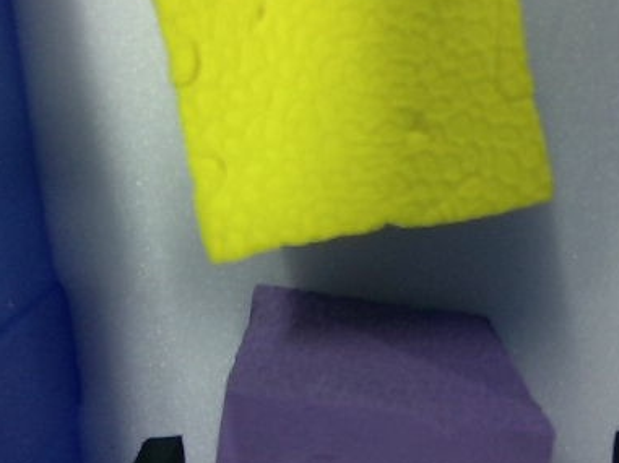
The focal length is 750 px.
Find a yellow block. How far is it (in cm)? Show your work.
Location: (356, 114)
Edge pixels: (176, 90), (520, 16)
Size in the image = √((520 − 176)² + (90 − 16)²) = 352 px
True size ≈ 5.6 cm
Depth = focal length × true size ÷ size in the image = 750 × 5.6 ÷ 352 = 11.9 cm
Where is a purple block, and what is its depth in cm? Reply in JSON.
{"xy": [379, 437], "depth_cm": 13.6}
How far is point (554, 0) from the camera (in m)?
0.17
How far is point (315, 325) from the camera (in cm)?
17.0
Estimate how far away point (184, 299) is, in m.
0.19
